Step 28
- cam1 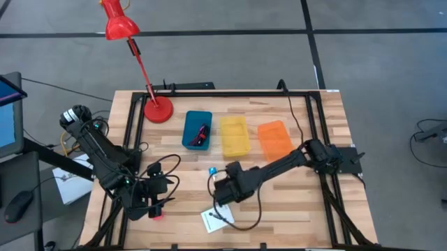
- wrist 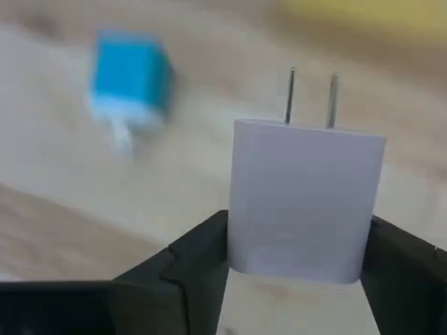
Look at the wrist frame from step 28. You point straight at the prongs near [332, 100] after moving 3.2 centimetres right and 3.1 centimetres up.
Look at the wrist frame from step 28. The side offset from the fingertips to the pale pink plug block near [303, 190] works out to 0.1 centimetres right.
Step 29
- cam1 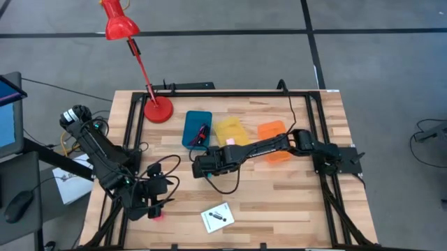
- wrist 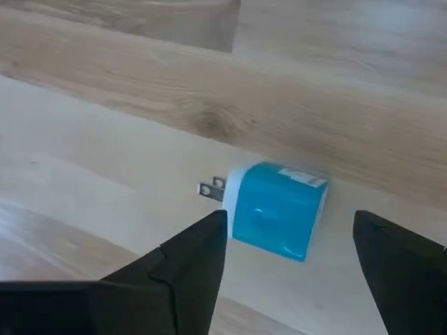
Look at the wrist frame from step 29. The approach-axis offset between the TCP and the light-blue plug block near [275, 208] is 1.3 centimetres.
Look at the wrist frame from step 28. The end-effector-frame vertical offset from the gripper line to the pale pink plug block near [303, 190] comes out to 2.2 centimetres up.
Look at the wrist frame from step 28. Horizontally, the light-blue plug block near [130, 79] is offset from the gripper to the left.
